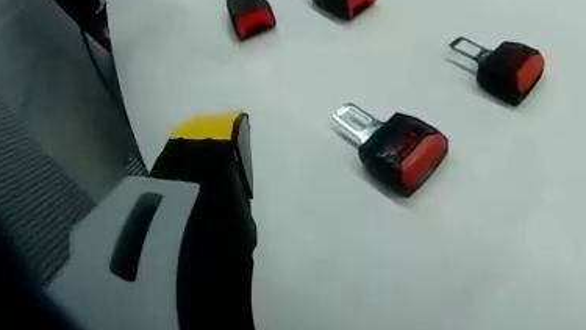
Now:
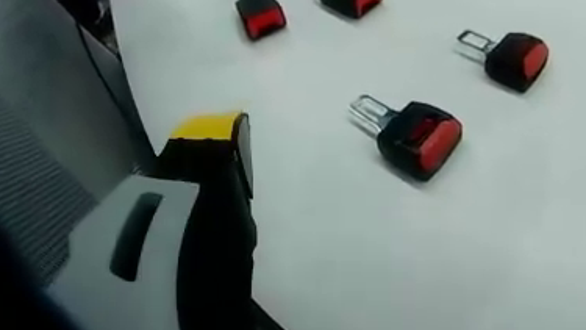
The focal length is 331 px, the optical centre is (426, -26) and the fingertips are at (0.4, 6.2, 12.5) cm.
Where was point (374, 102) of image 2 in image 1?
[359, 111]
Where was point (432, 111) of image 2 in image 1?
[417, 125]
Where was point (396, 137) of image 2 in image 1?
[379, 150]
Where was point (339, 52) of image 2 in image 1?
[329, 55]
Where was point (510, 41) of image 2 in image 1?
[504, 51]
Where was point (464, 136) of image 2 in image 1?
[451, 151]
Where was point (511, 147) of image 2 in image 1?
[500, 162]
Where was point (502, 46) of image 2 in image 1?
[496, 55]
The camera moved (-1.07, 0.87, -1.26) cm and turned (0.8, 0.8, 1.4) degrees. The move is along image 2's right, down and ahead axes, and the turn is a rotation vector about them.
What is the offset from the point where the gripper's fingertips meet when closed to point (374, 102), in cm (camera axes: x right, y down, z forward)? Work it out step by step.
In image 1: (359, 111)
Lens distortion: too large to triangulate
Depth ≈ 27.0 cm
Right of the camera ≈ -4.5 cm
Down from the camera ≈ 11.1 cm
From the fingertips = (right, down, depth) − fingertips = (-4.5, 11.1, 27.0) − (0.4, 6.2, 12.5) = (-4.9, 4.9, 14.5) cm
Would closing now pinch that exact spot? no
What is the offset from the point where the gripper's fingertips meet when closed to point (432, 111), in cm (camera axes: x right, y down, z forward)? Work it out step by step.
In image 1: (417, 125)
Lens distortion: too large to triangulate
Depth ≈ 23.0 cm
Right of the camera ≈ 0.4 cm
Down from the camera ≈ 10.1 cm
From the fingertips = (right, down, depth) − fingertips = (0.4, 10.1, 23.0) − (0.4, 6.2, 12.5) = (0.0, 3.9, 10.5) cm
Would closing now pinch that exact spot? no
